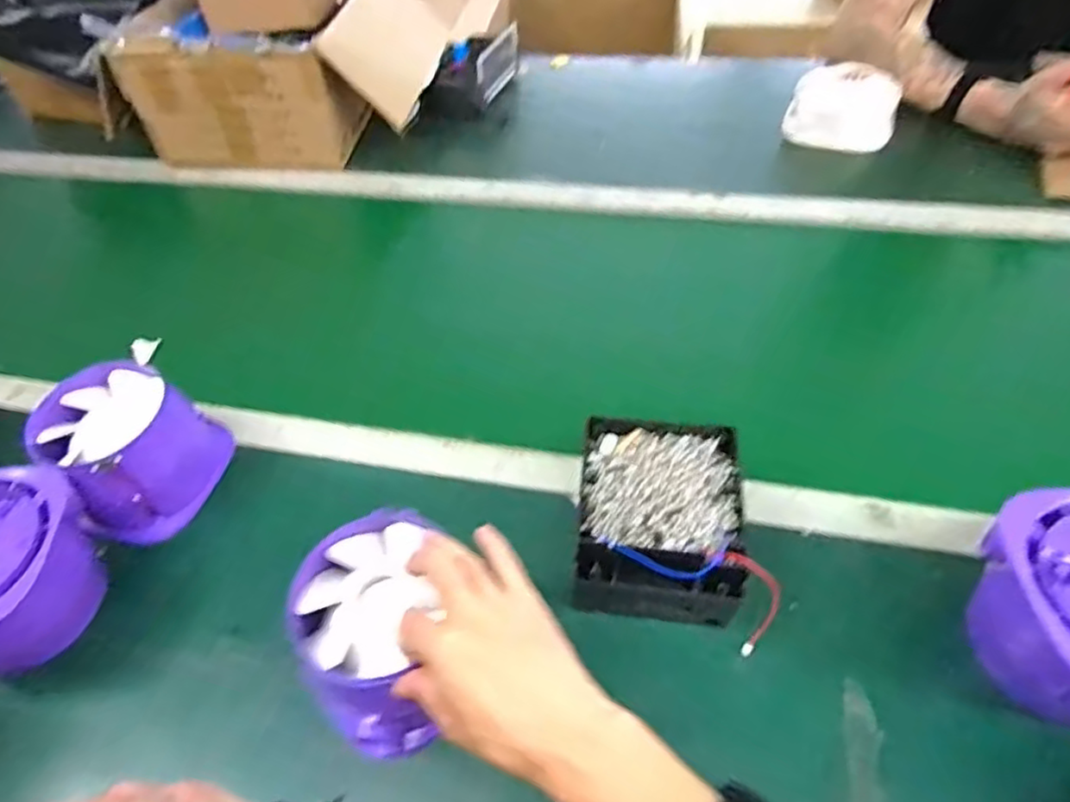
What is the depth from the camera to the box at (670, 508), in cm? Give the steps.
Opposite edges: (660, 422), (660, 620)
Real span parallel to the image plane ≈ 15.6 cm
Apparent span = 620 − 422 = 198 px
Focal length ≈ 640 px
Depth = focal length × real span ÷ apparent span = 640 × 15.6 ÷ 198 = 50.4 cm
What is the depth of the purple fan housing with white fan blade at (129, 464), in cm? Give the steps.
Opposite edges: (52, 389), (200, 511)
Real span parallel to the image plane ≈ 17.5 cm
Apparent span = √((200 − 52)² + (511 − 389)²) = 192 px
Depth = focal length × real span ÷ apparent span = 640 × 17.5 ÷ 192 = 58.3 cm
